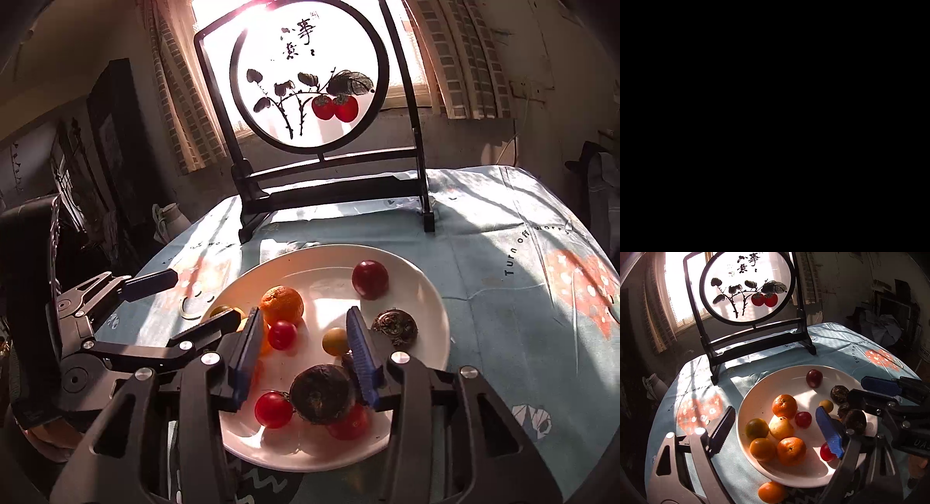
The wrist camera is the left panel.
Prompt: please estimate depth for the surface at (340, 441)
Response: 0.133 m

Prompt: I want to know how far the surface at (451, 347) is from the camera.
Response: 0.173 m

Prompt: Of the surface at (396, 284) and the surface at (297, 260), which is a longer way from the camera?
Response: the surface at (297, 260)

Prompt: For this photo, is the surface at (291, 160) or the dark brown wrinkled fruit at (321, 393) closer to the camera?
Response: the dark brown wrinkled fruit at (321, 393)

Prompt: Could you figure out which of the surface at (401, 286) and the surface at (420, 377) is farther away?
Response: the surface at (401, 286)

Prompt: Report the point-to-point distance between the dark brown wrinkled fruit at (321, 393) and the surface at (451, 347).
Response: 0.129 m

Prompt: How far is the surface at (340, 441) away from the surface at (291, 160)?
Response: 1.084 m

